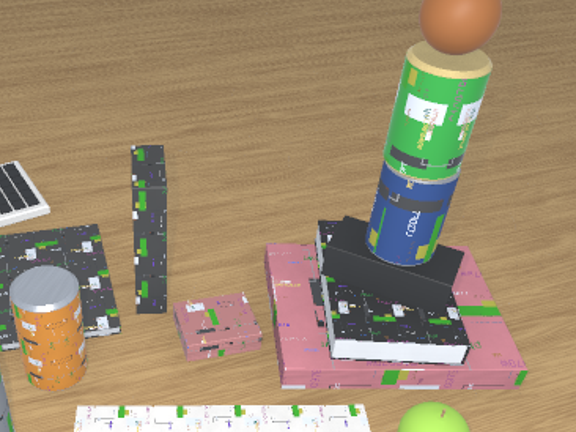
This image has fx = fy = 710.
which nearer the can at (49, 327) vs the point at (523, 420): can at (49, 327)
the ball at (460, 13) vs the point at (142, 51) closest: ball at (460, 13)
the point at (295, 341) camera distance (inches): 29.8
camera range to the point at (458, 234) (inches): 39.5
